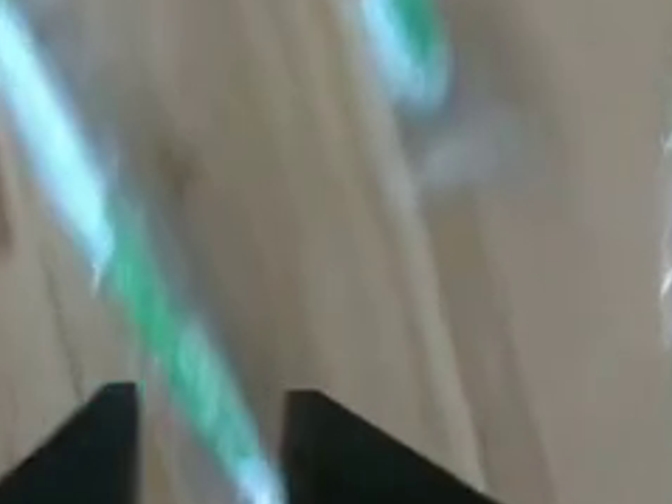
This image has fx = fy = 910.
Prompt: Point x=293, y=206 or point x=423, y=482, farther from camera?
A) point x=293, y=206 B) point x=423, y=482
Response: A) point x=293, y=206

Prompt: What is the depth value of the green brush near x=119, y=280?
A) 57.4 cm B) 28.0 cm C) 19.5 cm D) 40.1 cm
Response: C) 19.5 cm

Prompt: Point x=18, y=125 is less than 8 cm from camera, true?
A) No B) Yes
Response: A) No

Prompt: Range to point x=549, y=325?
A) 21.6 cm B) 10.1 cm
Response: A) 21.6 cm

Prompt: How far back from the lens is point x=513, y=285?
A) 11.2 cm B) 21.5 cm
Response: B) 21.5 cm

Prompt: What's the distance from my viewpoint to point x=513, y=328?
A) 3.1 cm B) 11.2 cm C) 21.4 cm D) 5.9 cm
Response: C) 21.4 cm

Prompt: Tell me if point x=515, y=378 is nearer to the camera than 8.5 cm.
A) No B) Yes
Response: A) No

